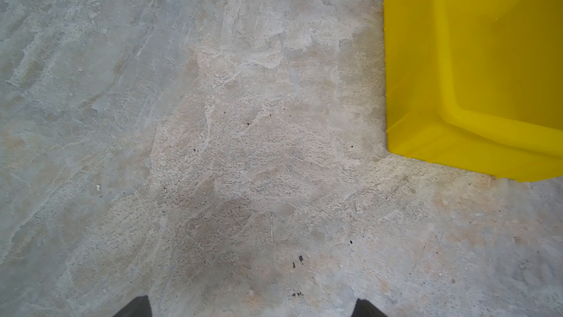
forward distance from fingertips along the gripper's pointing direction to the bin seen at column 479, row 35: 26.1 centimeters
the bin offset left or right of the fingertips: Right 29.2 centimeters
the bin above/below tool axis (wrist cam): Up 11.6 centimeters
